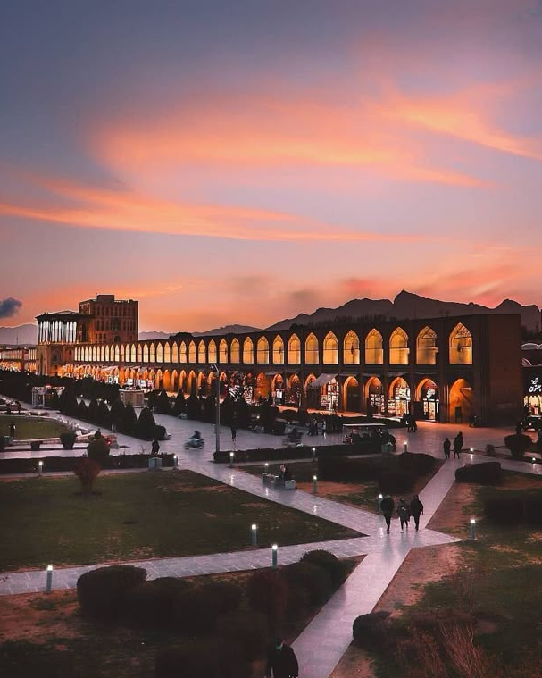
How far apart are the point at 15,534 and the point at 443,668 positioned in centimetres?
1337

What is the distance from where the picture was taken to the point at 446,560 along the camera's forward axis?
1605 centimetres

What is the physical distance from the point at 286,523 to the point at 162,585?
7.76 meters

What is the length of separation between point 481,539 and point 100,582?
33.4 feet

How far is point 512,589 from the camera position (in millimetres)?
13920

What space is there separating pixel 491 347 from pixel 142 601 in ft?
124

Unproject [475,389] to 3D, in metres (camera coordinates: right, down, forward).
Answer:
(13.61, 3.40, 45.80)

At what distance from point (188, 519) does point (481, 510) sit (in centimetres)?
894

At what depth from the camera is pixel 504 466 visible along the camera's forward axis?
98.1 ft

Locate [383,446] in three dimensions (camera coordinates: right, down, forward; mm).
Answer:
(5548, 5283, 34086)

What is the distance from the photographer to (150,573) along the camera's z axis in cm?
1510

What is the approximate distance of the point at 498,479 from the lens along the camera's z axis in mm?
25919

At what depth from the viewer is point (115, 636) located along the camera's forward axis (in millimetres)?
11700

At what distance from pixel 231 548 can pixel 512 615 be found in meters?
7.07

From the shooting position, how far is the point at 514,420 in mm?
45959

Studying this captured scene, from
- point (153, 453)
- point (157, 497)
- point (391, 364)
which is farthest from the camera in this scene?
point (391, 364)

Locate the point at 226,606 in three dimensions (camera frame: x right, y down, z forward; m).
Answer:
(-0.76, 4.55, 11.90)

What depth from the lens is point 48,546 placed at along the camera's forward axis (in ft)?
56.8

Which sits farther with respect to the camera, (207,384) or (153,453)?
(207,384)

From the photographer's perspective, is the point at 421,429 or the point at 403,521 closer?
the point at 403,521

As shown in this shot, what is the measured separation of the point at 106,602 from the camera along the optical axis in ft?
40.5

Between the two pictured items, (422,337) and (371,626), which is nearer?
(371,626)

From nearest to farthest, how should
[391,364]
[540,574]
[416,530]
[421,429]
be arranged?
[540,574] < [416,530] < [421,429] < [391,364]
